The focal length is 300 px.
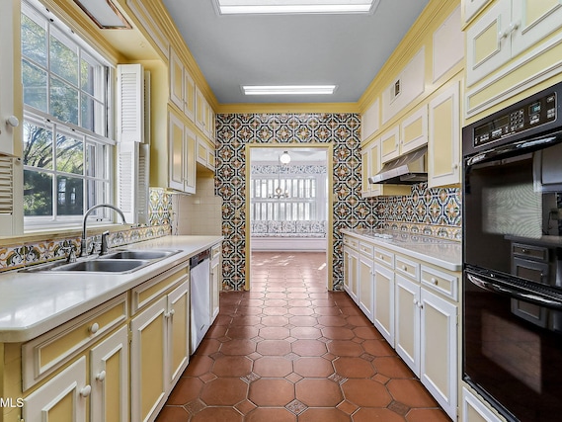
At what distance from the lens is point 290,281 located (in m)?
4.87

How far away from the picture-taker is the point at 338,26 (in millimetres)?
2504

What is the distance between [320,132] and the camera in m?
4.36

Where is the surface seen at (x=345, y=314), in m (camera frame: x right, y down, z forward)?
(0.71, 1.15, 3.36)

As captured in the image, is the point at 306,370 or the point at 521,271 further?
the point at 306,370

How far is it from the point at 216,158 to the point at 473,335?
3.68 metres

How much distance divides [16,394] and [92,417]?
37 centimetres

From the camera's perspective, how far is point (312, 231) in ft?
28.4

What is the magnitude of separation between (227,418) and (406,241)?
1.90 meters

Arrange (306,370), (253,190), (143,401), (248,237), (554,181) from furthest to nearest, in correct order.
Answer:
(253,190), (248,237), (306,370), (143,401), (554,181)

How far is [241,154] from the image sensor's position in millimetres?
4357

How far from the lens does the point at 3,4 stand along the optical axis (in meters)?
0.96

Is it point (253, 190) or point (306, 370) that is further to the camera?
point (253, 190)

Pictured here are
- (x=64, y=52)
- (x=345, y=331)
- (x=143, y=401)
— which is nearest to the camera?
(x=143, y=401)

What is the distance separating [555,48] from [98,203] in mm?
2637

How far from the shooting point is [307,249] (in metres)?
8.28

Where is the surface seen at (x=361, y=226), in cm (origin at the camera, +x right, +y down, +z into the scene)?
(115, 23, 440)

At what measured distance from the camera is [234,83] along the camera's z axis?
3587mm

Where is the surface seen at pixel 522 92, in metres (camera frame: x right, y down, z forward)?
(0.88, -0.43, 1.12)

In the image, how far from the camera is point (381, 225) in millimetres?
4378

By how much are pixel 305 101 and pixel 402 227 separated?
213cm

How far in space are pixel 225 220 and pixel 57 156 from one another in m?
2.67

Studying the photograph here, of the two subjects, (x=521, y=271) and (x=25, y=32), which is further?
(x=25, y=32)
